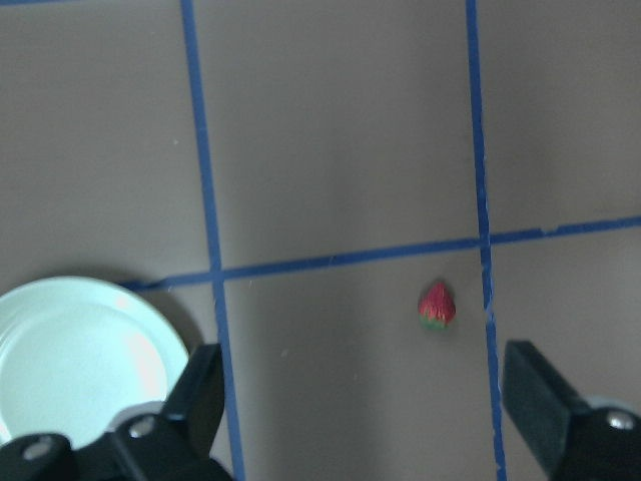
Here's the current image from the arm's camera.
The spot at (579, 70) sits 43 cm from the camera.
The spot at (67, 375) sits 40 cm from the camera.
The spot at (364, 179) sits 41 cm from the camera.
